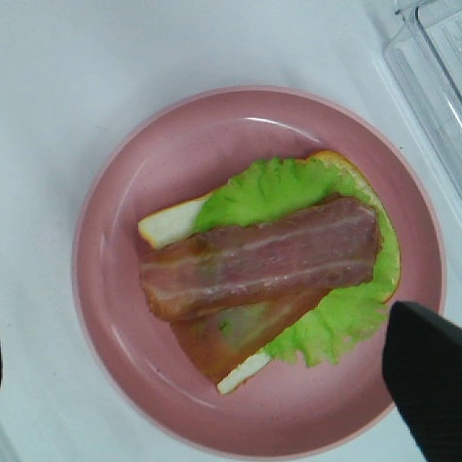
**Question:** Tell me the along-axis distance from the gripper's tips to the lettuce at (x=275, y=187). (in cm) Just the number.
**Answer:** 16

**Question:** Does the robot need to move its hand up or down, as its camera sees things, to point at the pink plate at (x=296, y=409)?
**Answer:** down

**Question:** Quick one: lateral offset from the jaws to the pink plate at (x=296, y=409), in cm? Just the number. Positive means right.
**Answer:** +6

**Question:** Relative to my gripper, is the lettuce at (x=275, y=187) on the left or the right?
**Answer:** right

